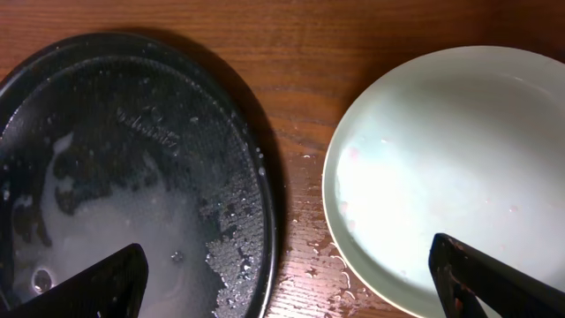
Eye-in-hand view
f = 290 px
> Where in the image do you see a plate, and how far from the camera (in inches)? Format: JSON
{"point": [406, 185], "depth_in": 8}
